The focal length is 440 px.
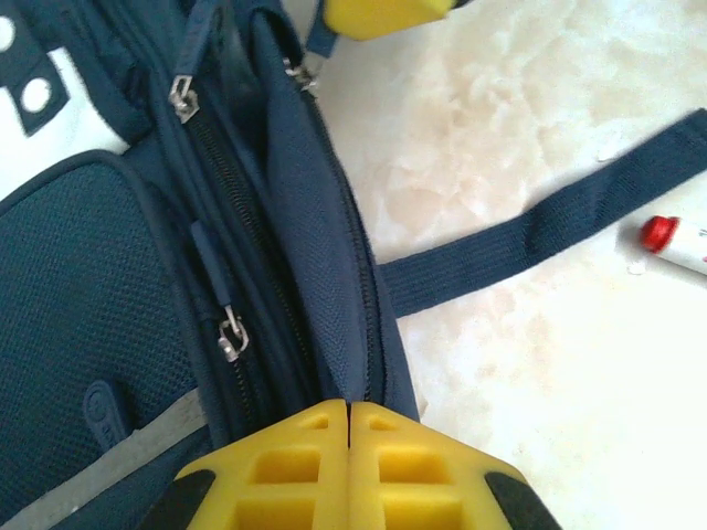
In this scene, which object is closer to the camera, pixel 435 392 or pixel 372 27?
pixel 372 27

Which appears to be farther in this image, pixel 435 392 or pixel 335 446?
pixel 435 392

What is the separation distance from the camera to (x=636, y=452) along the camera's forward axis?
0.540 ft

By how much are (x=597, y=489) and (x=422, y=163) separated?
153 millimetres

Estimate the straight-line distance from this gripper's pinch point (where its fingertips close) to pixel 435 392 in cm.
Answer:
10.0

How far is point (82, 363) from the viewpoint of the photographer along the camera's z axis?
141 millimetres

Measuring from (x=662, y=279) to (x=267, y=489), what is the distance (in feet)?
0.597

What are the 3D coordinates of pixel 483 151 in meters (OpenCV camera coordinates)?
(0.064, -0.054, 0.202)

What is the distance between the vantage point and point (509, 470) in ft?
0.215

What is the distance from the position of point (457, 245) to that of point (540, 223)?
36 mm

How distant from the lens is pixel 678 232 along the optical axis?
0.165 m

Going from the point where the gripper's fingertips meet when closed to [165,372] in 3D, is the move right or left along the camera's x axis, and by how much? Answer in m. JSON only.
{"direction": "left", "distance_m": 0.056}

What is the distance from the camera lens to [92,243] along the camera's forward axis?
0.147m

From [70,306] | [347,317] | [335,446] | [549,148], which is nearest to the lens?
[335,446]

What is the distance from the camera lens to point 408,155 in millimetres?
209

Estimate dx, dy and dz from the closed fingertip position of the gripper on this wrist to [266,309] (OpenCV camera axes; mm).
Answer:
(-25, -22, 36)

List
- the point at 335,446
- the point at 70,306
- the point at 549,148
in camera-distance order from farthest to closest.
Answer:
the point at 549,148
the point at 70,306
the point at 335,446

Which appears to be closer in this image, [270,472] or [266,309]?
[270,472]

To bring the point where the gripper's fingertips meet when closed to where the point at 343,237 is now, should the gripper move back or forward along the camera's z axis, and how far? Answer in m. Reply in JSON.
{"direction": "forward", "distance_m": 0.027}

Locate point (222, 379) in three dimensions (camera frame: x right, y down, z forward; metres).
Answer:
(-0.035, 0.032, 0.124)

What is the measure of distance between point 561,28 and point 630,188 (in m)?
0.086

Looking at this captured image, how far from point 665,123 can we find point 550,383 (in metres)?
0.124

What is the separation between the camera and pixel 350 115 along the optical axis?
220 mm

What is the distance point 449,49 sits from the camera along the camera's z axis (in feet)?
0.709

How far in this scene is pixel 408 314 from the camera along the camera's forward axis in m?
0.189

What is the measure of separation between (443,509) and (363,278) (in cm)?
7.2

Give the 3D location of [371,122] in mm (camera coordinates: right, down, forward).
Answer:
(13, -73, 217)
